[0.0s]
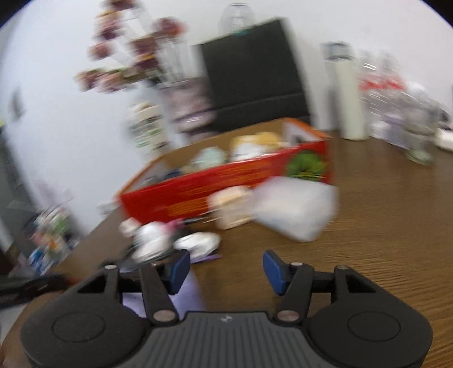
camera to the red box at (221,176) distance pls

25.3 cm.

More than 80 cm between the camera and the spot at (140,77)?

Nope.

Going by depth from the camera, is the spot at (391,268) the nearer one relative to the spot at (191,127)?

Yep.

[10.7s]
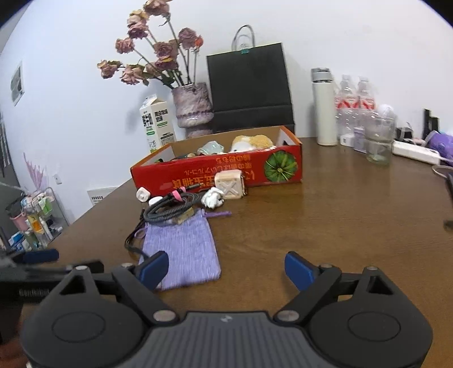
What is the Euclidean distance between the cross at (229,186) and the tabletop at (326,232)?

16.9 cm.

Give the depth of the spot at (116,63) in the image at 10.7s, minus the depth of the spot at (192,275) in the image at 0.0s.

32.5 cm.

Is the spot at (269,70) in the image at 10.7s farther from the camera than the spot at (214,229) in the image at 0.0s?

Yep.

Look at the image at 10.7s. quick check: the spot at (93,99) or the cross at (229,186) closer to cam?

The cross at (229,186).

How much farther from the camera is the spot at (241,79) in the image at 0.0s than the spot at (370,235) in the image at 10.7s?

24.9 cm.

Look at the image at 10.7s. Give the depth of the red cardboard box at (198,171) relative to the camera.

36.8 cm.

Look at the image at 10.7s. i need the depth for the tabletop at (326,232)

23.2 cm.

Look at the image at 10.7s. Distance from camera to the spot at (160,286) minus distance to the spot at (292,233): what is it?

-4.8 cm.

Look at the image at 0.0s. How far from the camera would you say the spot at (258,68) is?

42.5 cm.

